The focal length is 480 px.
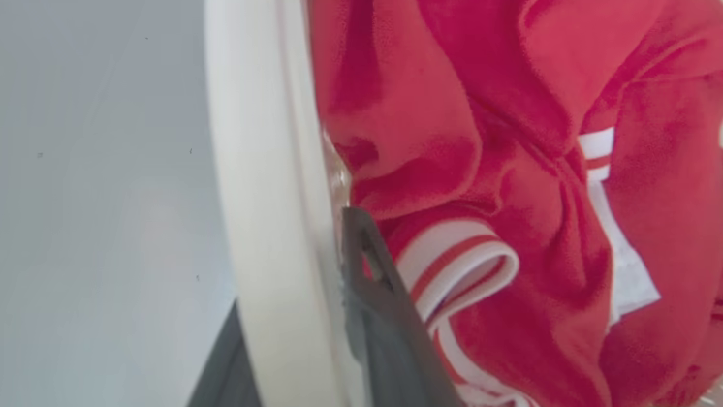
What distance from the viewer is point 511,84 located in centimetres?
12.7

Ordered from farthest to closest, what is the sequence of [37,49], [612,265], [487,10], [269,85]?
[37,49]
[612,265]
[487,10]
[269,85]

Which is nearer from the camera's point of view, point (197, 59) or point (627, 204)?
point (627, 204)

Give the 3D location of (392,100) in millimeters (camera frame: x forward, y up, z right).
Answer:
(98, 22, 6)

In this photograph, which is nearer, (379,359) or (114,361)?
(379,359)

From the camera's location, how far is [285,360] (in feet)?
0.20

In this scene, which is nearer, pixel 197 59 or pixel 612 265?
pixel 612 265

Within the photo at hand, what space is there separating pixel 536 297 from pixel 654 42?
8.1 centimetres

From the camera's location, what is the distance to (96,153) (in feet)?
0.68

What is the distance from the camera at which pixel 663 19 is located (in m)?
0.13

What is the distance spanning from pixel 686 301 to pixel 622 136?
0.05 metres

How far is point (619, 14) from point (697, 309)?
0.305ft

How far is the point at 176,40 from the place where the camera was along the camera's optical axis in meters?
0.20

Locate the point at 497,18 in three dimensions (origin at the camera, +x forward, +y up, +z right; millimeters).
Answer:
(120, 48, 35)

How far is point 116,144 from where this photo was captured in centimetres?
20.7

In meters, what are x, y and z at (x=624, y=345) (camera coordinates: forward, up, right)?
(0.159, -0.044, 0.083)

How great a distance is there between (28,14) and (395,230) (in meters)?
0.20

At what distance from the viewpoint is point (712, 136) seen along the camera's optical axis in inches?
5.91

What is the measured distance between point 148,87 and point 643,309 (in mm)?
209

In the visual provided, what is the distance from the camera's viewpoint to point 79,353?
214 mm

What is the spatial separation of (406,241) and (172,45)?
15.4 cm

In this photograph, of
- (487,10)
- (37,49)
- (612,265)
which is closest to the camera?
(487,10)

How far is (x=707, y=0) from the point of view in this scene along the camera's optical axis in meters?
0.14
